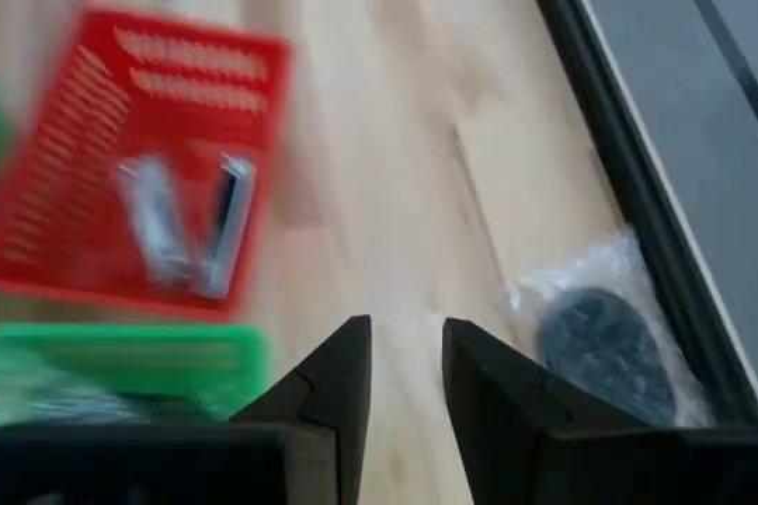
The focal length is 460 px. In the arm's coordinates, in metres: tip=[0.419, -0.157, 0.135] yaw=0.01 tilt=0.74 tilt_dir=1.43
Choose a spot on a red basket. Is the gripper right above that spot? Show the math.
Red basket: pixel (169, 86)
Going straight down, the gripper lands at: (347, 386)
Gap right in the image ≈ -0.111 m
Gap up in the image ≈ 0.169 m
Image right, in the arm's axes = (cos(yaw), sin(yaw)) = (cos(0.01), sin(0.01)) = (1.000, 0.010)
Image up, in the arm's axes = (-sin(yaw), cos(yaw)) = (-0.010, 1.000)
Move = gap right × image right + gap up × image up = -0.111 × (1.000, 0.010) + 0.169 × (-0.010, 1.000) = (-0.113, 0.168) m
Goal = tip + move = (0.419, -0.157) + (-0.113, 0.168) = (0.306, 0.011) m
Length of the move = √((-0.113)² + 0.168²) = 0.202 m
Lined up (within 0.02 m)? 0.202 ≥ 0.02, so no
